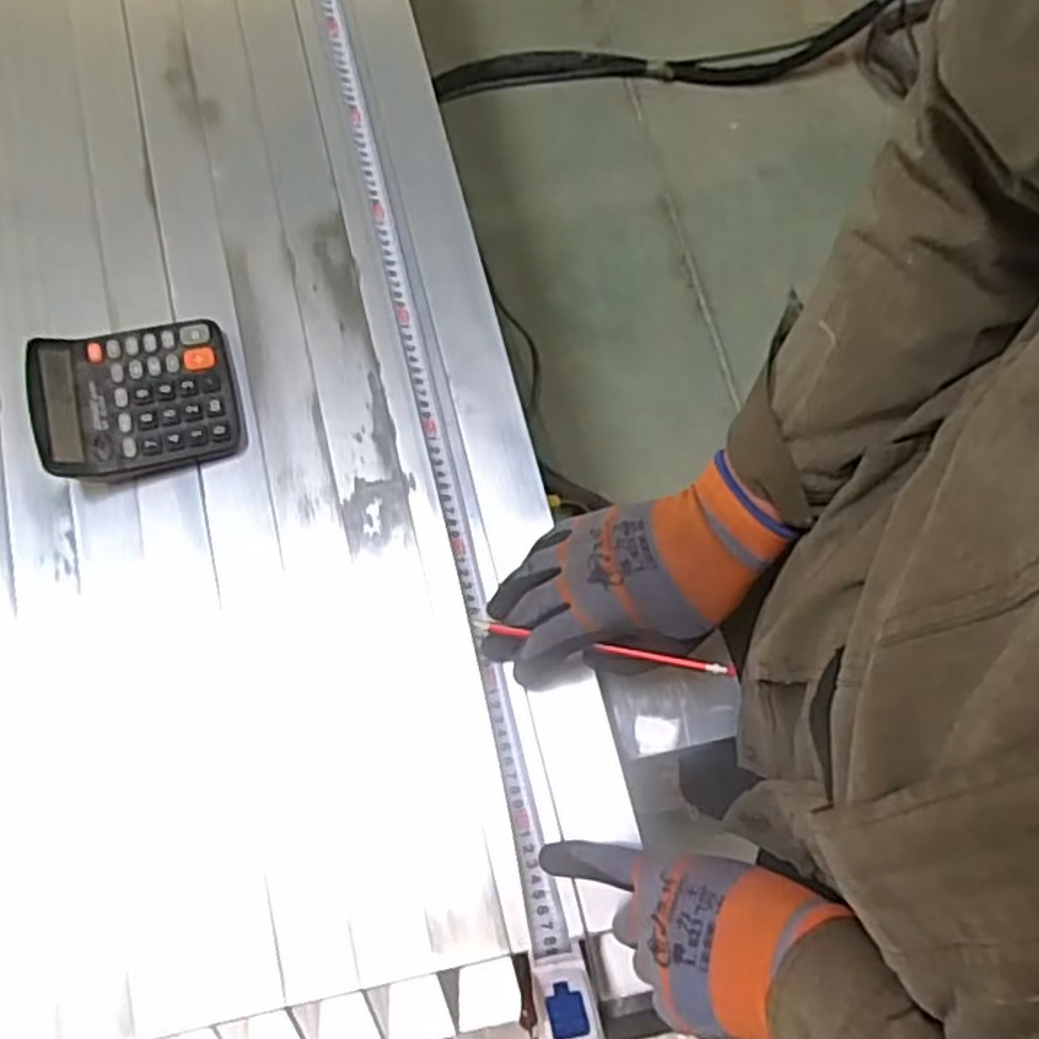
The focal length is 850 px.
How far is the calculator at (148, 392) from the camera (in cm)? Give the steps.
Edges: (29, 418), (240, 393)
Real size ≈ 16.2 cm
Size in pixels = √((240 − 29)² + (418 − 393)²) = 212 px
Distance = focal length × real size ÷ size in pixels = 850 × 16.2 ÷ 212 = 65.0 cm
